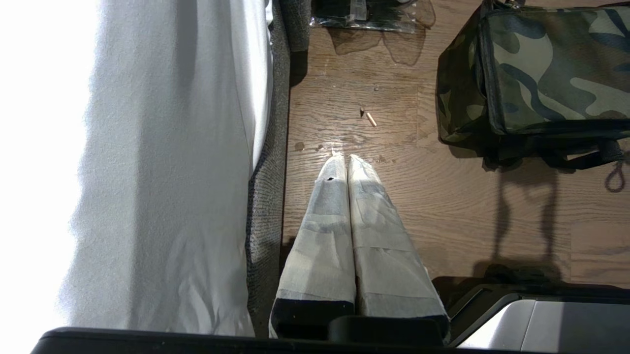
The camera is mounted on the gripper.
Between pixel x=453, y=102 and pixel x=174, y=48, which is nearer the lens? pixel x=174, y=48
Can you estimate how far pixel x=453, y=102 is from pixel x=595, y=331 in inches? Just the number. 15.5
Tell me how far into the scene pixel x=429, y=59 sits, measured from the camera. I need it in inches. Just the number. 26.5
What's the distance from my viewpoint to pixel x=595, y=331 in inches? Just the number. 14.9
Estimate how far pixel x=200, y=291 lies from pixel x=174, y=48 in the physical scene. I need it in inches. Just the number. 4.9
